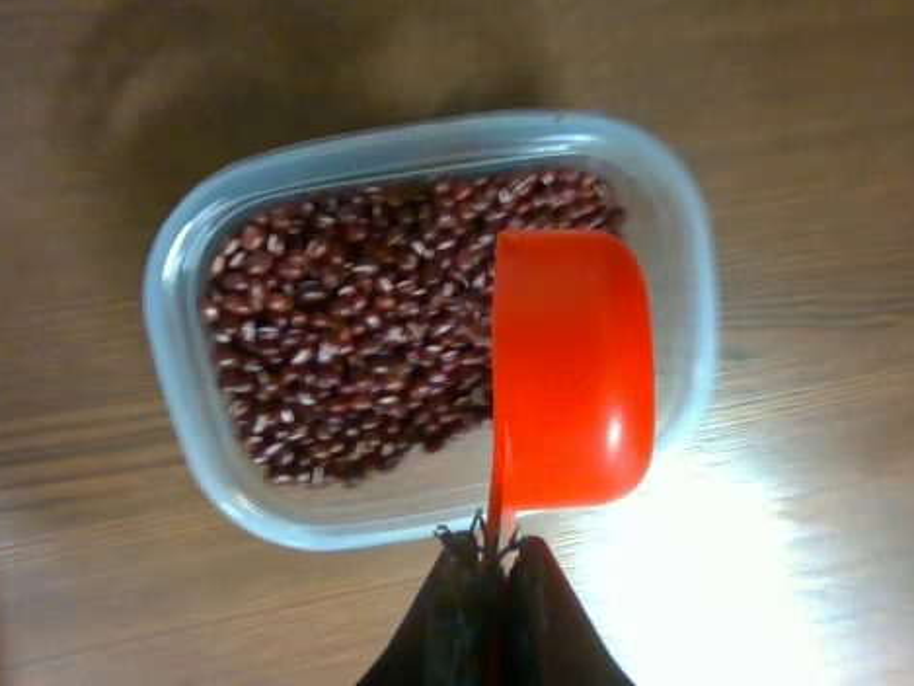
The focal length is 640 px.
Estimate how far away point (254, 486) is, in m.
0.187
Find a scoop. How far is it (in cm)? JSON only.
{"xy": [571, 312], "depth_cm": 11.8}
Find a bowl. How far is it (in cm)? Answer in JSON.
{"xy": [427, 497], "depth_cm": 20.3}
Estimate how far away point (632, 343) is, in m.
0.119
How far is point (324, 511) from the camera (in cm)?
19.5
